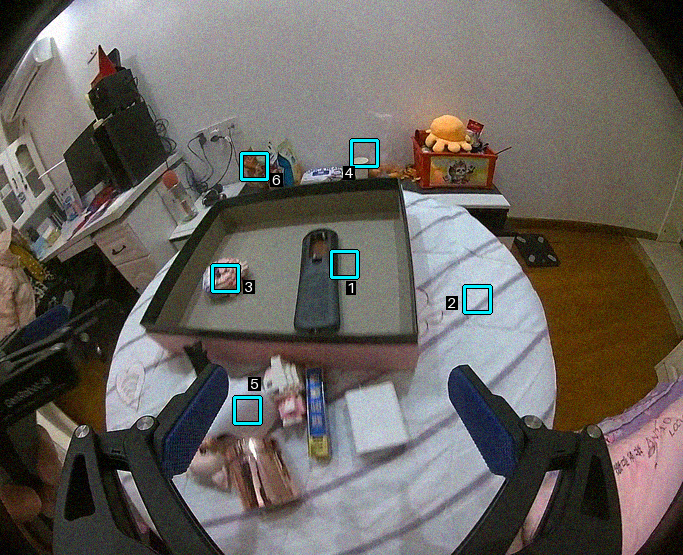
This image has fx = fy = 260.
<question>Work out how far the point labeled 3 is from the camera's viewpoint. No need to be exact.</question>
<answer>about 0.29 m</answer>
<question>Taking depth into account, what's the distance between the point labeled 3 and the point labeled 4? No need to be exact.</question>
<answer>about 1.03 m</answer>
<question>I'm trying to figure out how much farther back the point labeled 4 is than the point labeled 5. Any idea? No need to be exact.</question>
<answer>about 0.90 m</answer>
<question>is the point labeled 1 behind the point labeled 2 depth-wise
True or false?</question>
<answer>true</answer>
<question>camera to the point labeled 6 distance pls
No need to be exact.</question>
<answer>about 1.05 m</answer>
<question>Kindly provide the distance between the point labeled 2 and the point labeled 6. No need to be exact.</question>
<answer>about 1.11 m</answer>
